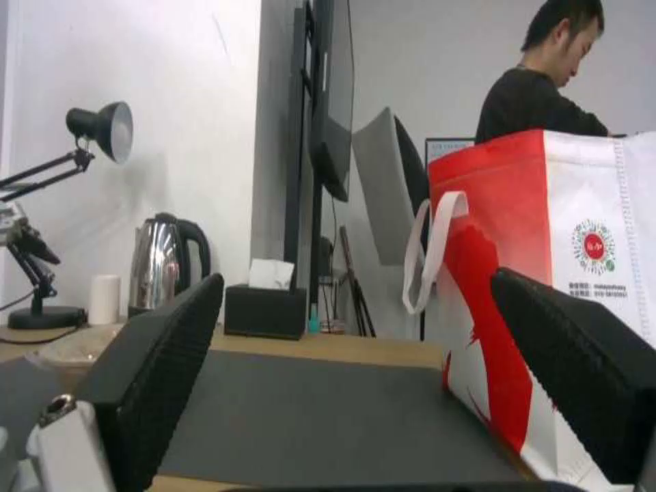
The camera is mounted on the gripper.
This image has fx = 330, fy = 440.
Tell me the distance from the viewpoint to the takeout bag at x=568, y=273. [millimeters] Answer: 334
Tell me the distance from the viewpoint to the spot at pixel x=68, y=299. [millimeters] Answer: 1046
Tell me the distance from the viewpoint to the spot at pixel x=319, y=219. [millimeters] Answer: 1605
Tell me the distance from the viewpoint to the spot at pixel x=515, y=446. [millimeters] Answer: 362
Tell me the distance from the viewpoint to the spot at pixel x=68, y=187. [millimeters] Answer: 1053
